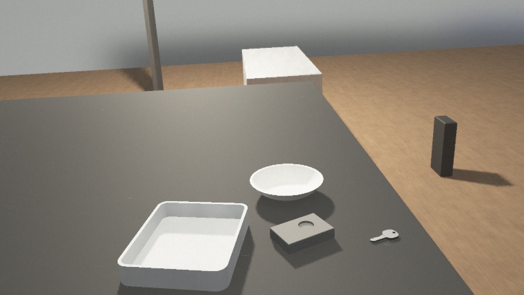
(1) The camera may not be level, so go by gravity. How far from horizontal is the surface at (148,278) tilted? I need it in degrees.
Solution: 90°
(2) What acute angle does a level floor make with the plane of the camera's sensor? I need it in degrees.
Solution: 69°
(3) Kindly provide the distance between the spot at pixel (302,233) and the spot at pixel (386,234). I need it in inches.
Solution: 4.1 inches
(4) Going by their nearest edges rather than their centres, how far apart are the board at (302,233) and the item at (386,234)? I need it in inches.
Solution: 1.7 inches
